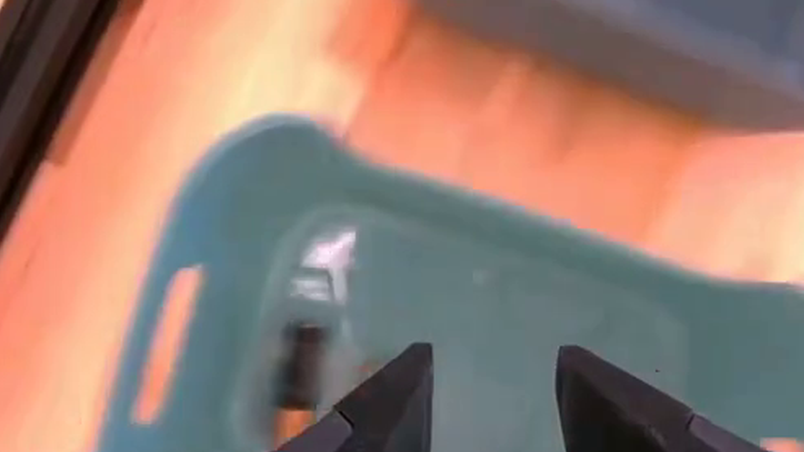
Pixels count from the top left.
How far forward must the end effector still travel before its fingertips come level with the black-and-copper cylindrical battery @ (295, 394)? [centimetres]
8.0
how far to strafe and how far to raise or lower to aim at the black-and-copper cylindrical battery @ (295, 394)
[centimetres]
left 7.0 / down 5.6
